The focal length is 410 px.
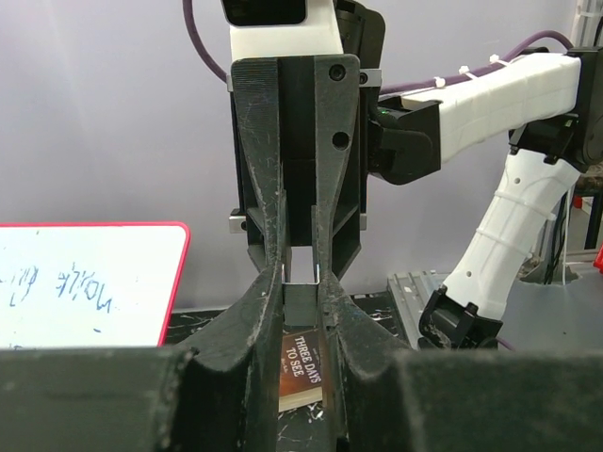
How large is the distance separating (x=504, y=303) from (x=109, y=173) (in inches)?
25.52

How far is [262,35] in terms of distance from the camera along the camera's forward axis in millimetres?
204

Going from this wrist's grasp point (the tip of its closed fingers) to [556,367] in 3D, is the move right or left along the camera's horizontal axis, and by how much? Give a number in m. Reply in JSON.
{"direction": "right", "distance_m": 0.021}

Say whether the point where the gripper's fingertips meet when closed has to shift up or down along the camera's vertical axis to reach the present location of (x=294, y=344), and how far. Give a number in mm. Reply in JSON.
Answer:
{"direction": "down", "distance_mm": 171}

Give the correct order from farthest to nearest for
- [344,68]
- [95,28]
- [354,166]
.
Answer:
[95,28] → [354,166] → [344,68]

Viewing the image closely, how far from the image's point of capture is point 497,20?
0.63 meters

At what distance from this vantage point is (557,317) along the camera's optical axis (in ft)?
2.15

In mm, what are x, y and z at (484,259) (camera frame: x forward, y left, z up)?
(466, -212, -39)

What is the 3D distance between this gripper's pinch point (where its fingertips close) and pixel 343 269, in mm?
57

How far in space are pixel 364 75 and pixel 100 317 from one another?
0.49 metres

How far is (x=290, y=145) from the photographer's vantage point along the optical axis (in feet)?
0.68

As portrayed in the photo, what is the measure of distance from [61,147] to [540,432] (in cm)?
80.2

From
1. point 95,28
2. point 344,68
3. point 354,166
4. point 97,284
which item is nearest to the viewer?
point 344,68

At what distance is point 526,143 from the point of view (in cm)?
44.1

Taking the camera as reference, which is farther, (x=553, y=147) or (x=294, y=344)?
(x=294, y=344)

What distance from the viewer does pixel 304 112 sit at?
0.20m

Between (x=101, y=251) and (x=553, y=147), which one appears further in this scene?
(x=101, y=251)

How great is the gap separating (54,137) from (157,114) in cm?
18.3

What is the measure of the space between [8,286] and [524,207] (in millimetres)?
710

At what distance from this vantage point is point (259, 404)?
0.07 m

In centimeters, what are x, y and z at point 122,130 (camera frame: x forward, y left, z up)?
(68.2, 29.8, 15.9)

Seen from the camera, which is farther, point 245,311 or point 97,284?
point 97,284

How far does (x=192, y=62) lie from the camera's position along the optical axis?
64.0 cm

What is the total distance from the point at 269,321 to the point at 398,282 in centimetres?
73.0

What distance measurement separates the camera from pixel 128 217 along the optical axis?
0.75 metres

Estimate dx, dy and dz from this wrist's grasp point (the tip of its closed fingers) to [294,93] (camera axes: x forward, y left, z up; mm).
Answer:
(52, 3, 84)

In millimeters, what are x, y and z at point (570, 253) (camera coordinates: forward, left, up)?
(821, -552, -57)
